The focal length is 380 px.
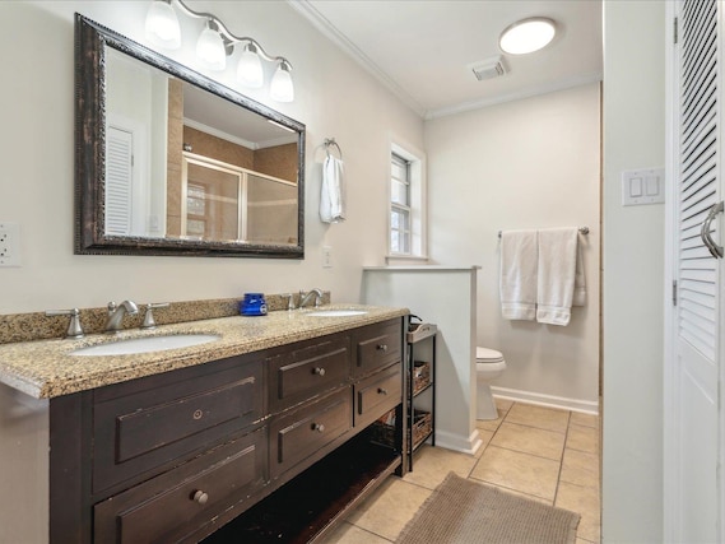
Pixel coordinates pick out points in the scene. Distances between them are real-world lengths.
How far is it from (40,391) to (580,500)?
206cm

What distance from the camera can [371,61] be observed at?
264 centimetres

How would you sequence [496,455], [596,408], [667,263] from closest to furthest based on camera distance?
[667,263] → [496,455] → [596,408]

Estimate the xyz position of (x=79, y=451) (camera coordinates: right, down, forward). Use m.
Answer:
(-0.54, 0.34, 0.75)

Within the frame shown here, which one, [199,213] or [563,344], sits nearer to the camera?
[199,213]

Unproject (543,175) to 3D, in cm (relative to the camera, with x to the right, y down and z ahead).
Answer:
(143, -76, 290)

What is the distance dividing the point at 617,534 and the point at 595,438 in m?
1.36

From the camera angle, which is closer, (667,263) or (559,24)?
(667,263)

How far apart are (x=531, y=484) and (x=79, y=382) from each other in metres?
1.95

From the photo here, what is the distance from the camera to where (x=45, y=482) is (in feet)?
2.38

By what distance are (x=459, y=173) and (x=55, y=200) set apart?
2.83 meters

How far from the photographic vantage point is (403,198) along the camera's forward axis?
3.44m

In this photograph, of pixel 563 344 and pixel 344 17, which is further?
pixel 563 344

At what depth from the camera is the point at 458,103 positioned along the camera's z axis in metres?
3.23

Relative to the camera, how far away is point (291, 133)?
2010 millimetres

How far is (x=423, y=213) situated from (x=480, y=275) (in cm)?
76

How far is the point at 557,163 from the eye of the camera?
2.85 m

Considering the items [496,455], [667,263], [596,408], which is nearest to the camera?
[667,263]

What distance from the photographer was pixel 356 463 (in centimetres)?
185

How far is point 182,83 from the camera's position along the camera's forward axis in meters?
1.53

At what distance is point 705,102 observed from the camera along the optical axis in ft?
2.60

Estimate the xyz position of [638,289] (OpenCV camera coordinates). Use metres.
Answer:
(0.86, 0.06, 1.14)

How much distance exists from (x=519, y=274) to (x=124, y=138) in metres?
2.61
